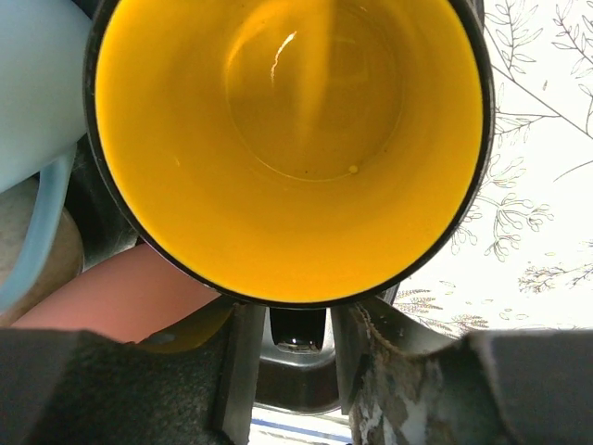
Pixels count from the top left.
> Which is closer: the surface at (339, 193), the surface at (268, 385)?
The surface at (339, 193)
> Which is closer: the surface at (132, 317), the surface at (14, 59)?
The surface at (14, 59)
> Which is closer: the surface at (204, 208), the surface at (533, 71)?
The surface at (204, 208)
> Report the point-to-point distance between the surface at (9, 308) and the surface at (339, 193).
122mm
